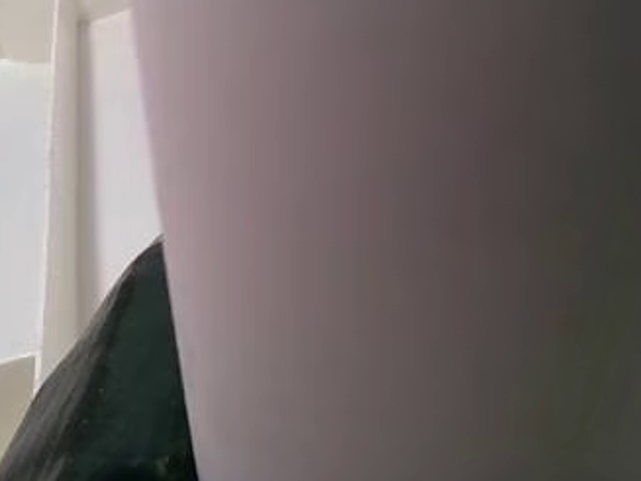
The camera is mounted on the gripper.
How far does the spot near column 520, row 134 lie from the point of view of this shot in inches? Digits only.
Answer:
1.8
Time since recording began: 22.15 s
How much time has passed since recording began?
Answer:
22.15 seconds have passed since recording began.
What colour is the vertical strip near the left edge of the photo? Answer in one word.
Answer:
White
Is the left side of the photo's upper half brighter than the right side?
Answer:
Yes, it is
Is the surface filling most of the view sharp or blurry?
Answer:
Blurry
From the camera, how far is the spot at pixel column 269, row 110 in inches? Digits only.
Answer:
1.9
